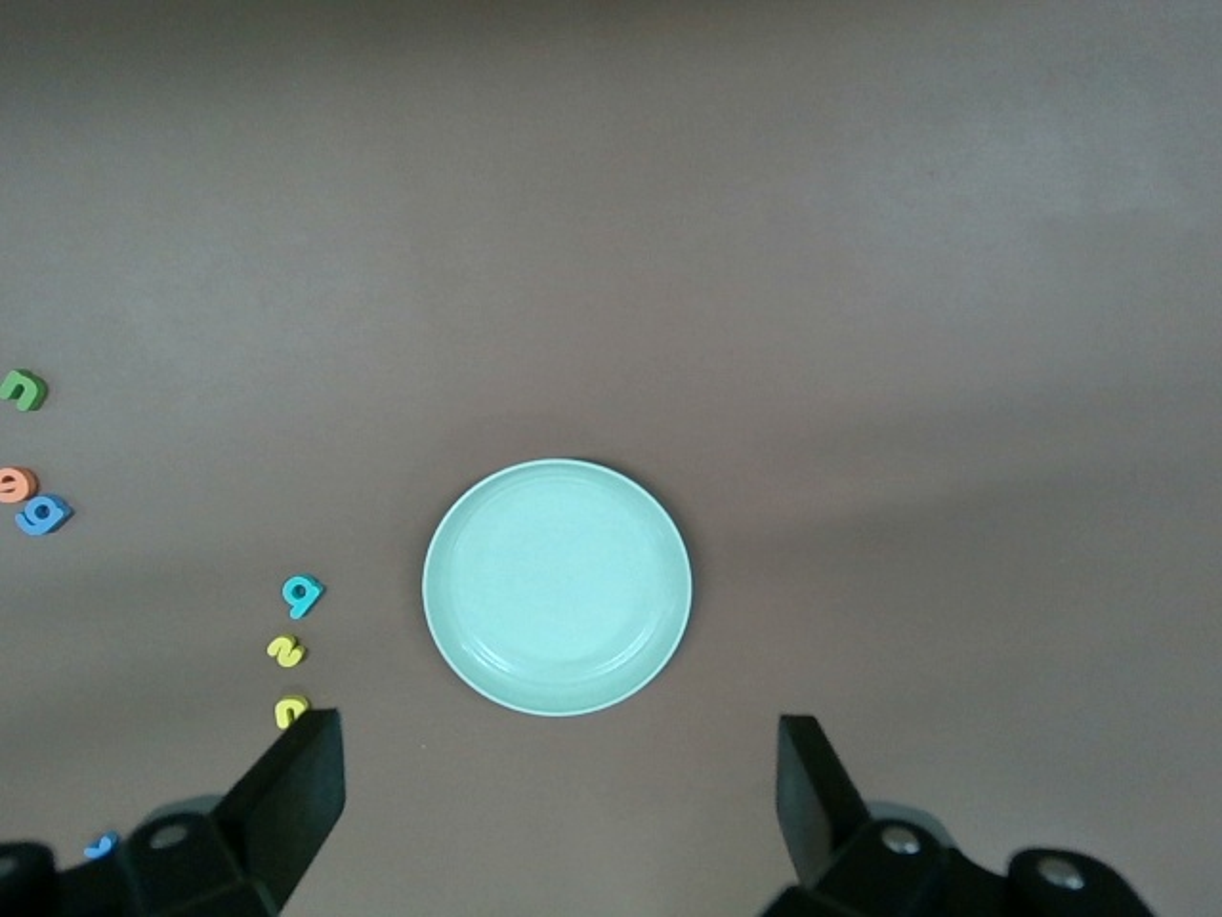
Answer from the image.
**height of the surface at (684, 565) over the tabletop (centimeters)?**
2.4 centimeters.

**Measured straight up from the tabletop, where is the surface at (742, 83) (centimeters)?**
0.0 centimeters.

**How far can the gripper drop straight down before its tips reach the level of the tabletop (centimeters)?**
39.6 centimeters.

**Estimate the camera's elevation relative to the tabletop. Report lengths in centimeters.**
54.8 centimeters.

